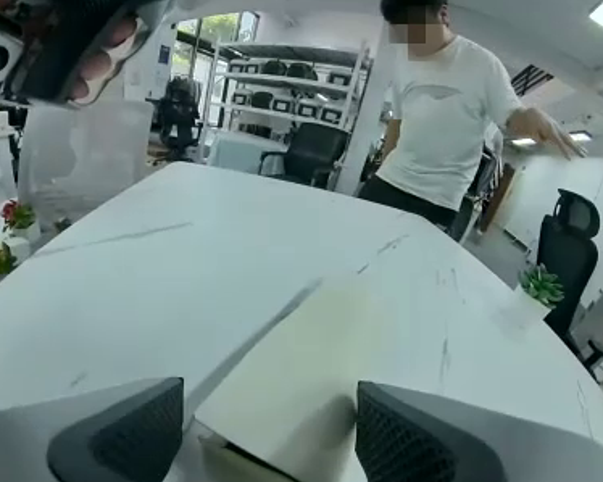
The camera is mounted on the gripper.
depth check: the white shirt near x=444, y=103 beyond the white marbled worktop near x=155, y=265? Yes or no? yes
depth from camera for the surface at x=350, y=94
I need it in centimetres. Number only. 251.8
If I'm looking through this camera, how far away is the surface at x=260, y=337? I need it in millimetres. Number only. 162
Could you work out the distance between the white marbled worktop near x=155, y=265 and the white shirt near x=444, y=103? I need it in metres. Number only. 1.009
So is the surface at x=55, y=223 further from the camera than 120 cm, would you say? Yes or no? no
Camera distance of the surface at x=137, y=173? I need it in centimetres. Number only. 73.1
